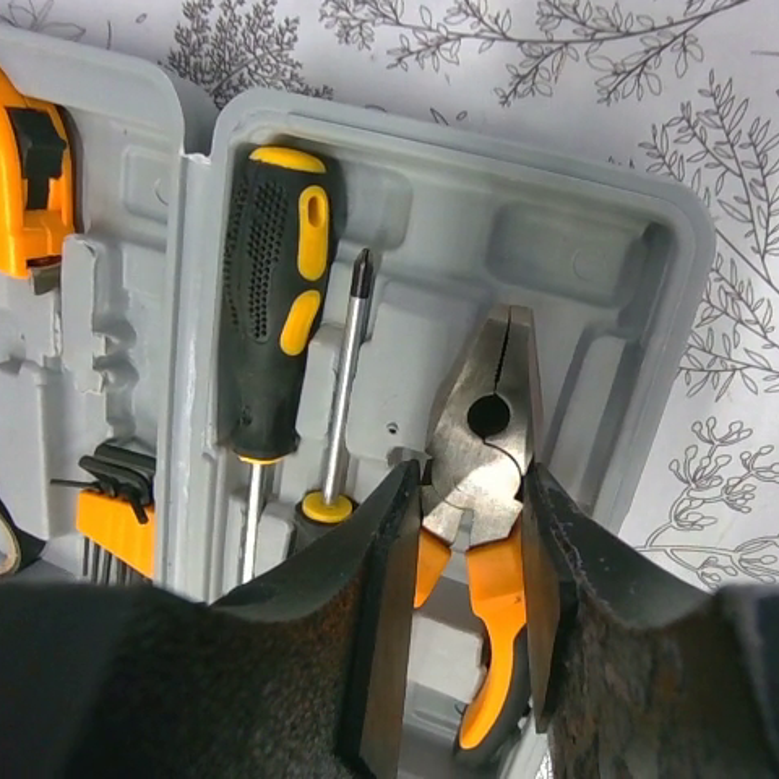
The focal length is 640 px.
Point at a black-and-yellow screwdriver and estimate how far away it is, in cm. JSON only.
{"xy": [279, 242], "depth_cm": 16.6}
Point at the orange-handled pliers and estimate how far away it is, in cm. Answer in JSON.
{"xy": [486, 414], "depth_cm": 14.7}
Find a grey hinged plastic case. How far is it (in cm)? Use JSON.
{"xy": [474, 223], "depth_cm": 17.5}
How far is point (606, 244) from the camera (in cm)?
16.5
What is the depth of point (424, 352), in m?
0.175
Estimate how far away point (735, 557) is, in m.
0.193
